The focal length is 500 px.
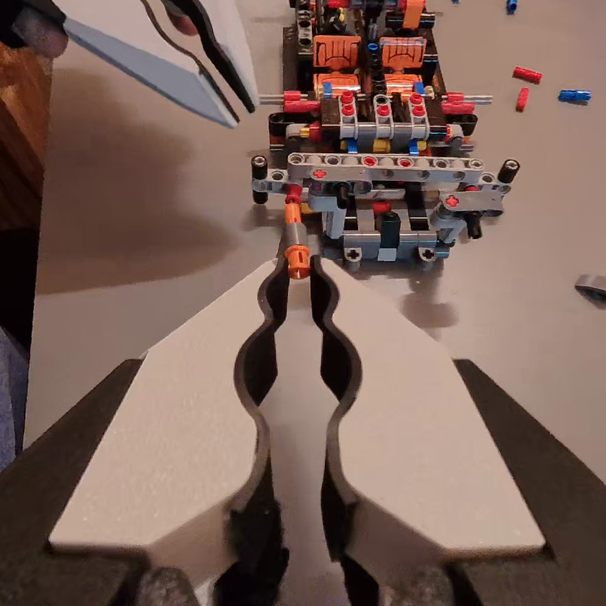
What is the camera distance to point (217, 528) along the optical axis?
67 millimetres

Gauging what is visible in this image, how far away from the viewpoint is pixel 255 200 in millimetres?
237

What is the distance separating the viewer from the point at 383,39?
0.26 m

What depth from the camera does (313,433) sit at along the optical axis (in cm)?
18.9

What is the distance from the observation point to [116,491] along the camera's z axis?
0.227ft

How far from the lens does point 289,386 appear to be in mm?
199

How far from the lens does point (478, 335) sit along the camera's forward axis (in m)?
0.21

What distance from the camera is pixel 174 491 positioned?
0.228 feet
